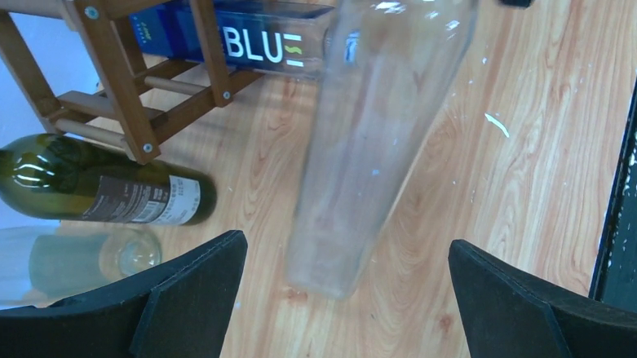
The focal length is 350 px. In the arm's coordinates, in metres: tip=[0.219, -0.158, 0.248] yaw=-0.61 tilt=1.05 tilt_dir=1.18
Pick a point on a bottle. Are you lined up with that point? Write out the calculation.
Bottle: at (66, 179)
Spot straight below the gripper: (427, 248)
Offset right in the image ≈ -0.262 m
Offset up in the image ≈ 0.048 m
Image right, in the arm's axes = (cos(yaw), sin(yaw)) = (cos(-0.61), sin(-0.61)) = (0.820, -0.573)
Image up, in the arm's axes = (-sin(yaw), cos(yaw)) = (0.573, 0.820)
Move = offset right × image right + offset up × image up = -0.262 × (0.820, -0.573) + 0.048 × (0.573, 0.820) = (-0.187, 0.189) m
Target = tip + move = (0.219, -0.158) + (-0.187, 0.189) = (0.032, 0.031) m
Distance to move = √((-0.187)² + 0.189²) = 0.266 m
Lined up (within 0.02 m)? 0.266 ≥ 0.02, so no
